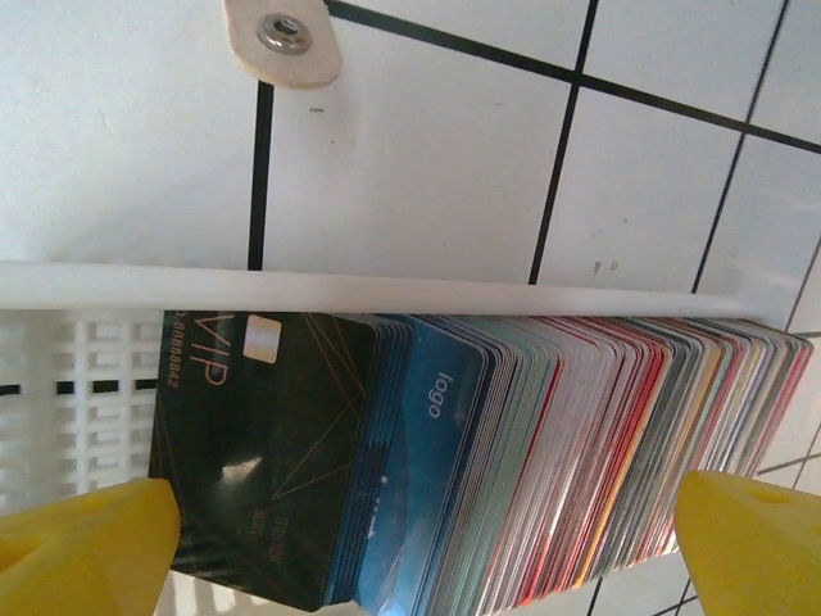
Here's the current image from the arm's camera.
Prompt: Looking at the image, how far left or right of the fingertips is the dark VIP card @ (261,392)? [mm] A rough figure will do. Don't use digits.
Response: Thirty-nine millimetres to the left

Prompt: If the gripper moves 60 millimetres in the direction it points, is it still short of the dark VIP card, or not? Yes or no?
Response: No

